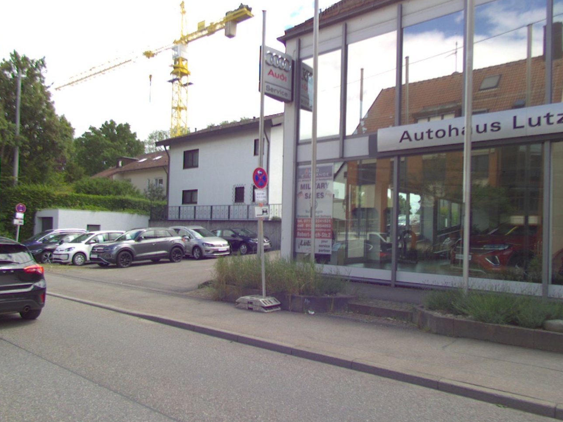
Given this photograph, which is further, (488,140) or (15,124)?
(15,124)

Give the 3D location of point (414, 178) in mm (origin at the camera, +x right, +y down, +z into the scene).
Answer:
(4538, -1074, 15192)

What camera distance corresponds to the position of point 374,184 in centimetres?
1593

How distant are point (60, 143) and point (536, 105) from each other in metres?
29.5

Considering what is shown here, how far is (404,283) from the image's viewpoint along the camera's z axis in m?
9.73

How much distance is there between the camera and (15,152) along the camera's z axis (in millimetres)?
28293

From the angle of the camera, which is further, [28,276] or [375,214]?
[375,214]

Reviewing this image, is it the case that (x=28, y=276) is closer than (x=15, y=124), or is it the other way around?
(x=28, y=276)

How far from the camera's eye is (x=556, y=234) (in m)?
8.09

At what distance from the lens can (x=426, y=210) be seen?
1977 centimetres

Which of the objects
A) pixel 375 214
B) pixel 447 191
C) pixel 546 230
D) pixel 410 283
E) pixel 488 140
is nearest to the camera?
pixel 546 230

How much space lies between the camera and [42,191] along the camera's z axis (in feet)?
94.2

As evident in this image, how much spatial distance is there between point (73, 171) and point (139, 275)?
229ft

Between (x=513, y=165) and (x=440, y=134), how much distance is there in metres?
5.01

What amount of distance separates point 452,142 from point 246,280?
5.04 meters

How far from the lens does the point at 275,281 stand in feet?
28.1

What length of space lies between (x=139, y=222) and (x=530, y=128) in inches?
1050

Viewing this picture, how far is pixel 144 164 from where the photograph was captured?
45.0 meters

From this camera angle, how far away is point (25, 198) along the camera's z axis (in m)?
27.9

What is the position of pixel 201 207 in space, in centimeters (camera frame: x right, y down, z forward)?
(-566, -26, 3058)

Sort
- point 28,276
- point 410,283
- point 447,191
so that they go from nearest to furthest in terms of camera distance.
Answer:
point 28,276 → point 410,283 → point 447,191

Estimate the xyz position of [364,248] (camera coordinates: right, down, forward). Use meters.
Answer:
(2.97, 1.31, 15.82)

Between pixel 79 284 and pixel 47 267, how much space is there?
17.6 ft
